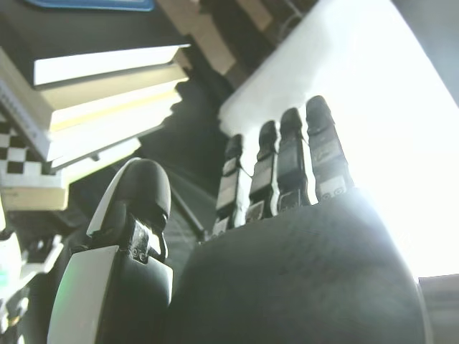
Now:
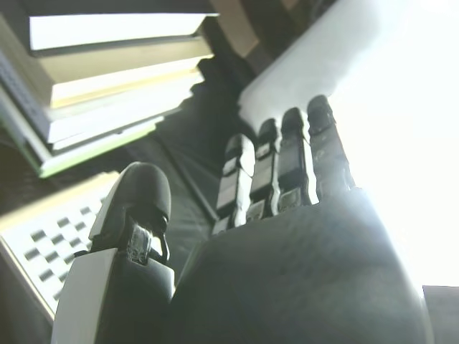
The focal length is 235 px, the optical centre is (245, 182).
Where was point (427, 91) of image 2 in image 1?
[383, 97]
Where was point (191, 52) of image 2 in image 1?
[168, 77]
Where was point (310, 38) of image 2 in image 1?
[277, 56]
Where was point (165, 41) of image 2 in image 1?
[144, 70]
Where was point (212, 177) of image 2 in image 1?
[198, 189]
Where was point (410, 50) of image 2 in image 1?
[365, 63]
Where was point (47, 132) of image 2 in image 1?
[46, 152]
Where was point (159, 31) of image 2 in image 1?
[139, 63]
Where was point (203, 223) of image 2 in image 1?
[189, 235]
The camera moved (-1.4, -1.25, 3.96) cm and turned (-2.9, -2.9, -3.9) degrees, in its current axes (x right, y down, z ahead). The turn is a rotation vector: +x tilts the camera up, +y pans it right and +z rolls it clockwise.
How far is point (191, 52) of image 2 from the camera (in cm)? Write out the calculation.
Same point in image 1: (168, 77)
Lens distortion: small
With the camera's turn undone = (168, 77) rotated by (2.9, 2.9, 3.9) degrees = (187, 59)
Shift in y = 59 - 52 = 7 px, too small to triangulate
Estimated depth ≈ 24.8 cm
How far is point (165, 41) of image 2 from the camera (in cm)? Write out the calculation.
Same point in image 1: (144, 70)
Lens distortion: small
With the camera's turn undone = (144, 70) rotated by (2.9, 2.9, 3.9) degrees = (164, 51)
Shift in y = 51 - 41 = 10 px
Pixels from centre = 51 - 182 = -131 px
Depth = (focal length * move down - pixels from centre * move ahead) / shift = (235 * (-1.25) - (-131) * 3.96) / 10 = (-293.75 - (-518.76)) / 10 = 225.01 / 10 = 22.5 cm
